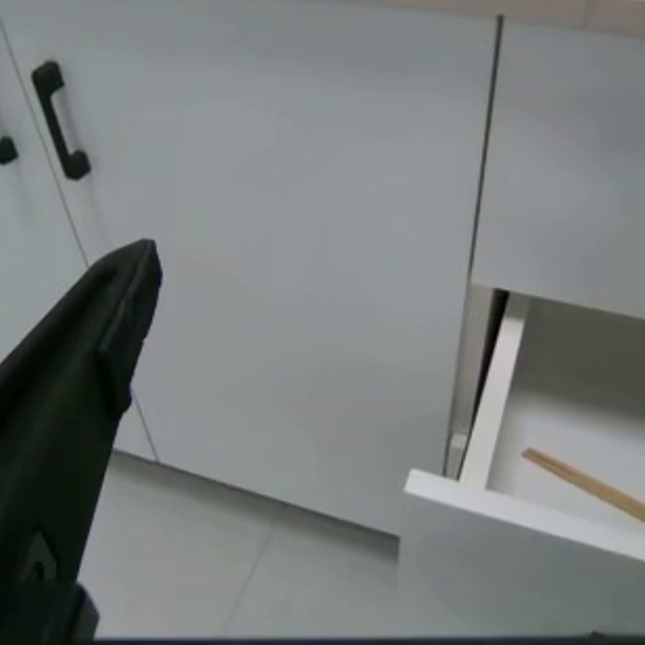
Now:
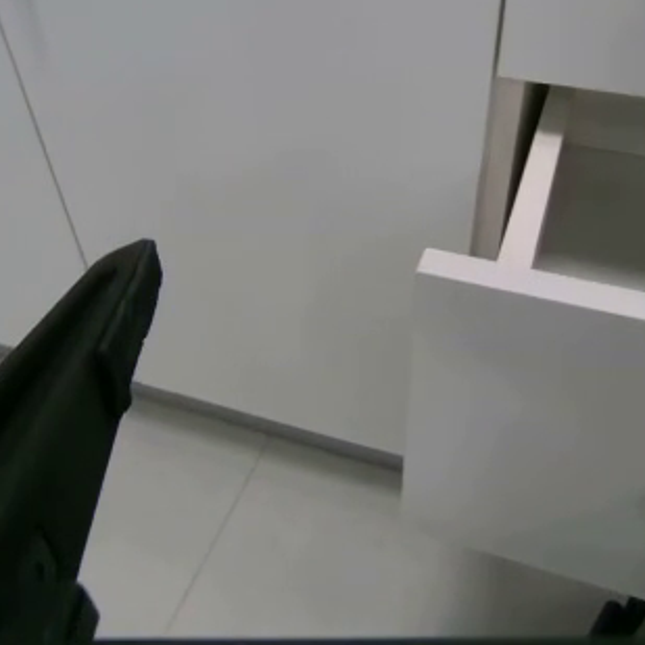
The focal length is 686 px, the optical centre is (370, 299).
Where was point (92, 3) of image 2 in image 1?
[145, 202]
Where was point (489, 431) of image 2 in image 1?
[459, 581]
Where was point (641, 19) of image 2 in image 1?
[580, 257]
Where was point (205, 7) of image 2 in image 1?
[238, 215]
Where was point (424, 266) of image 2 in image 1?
[410, 485]
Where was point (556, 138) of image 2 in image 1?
[519, 324]
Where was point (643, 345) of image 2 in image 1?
[564, 547]
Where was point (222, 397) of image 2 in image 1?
[242, 482]
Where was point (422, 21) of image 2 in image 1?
[412, 242]
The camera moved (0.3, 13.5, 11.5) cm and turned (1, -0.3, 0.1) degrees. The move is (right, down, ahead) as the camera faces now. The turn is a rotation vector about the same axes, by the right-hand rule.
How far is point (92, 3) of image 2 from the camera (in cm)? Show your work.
Same point in image 1: (145, 202)
Lens distortion: small
Without the rotation = (145, 202) rotated by (-1, 0.3, -0.1) degrees = (149, 215)
Shift in y = 215 - 3 = 212 px
Pixels from centre = 215 - 299 = -84 px
Depth = (focal length · move down - pixels from centre · move ahead) / shift = (686 · 13.5 - (-84) · 11.5) / 212 = (9261 - (-966)) / 212 = 10227 / 212 = 48.2 cm
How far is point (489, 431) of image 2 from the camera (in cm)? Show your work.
Same point in image 1: (459, 581)
Lens distortion: small
Without the rotation = (459, 581) rotated by (-1, 0.3, -0.1) degrees = (464, 595)
Shift in y = 595 - 431 = 164 px
Pixels from centre = 595 - 299 = 296 px
Depth = (focal length · move down - pixels from centre · move ahead) / shift = (686 · 13.5 - 296 · 11.5) / 164 = (9261 - 3404) / 164 = 5857 / 164 = 35.7 cm
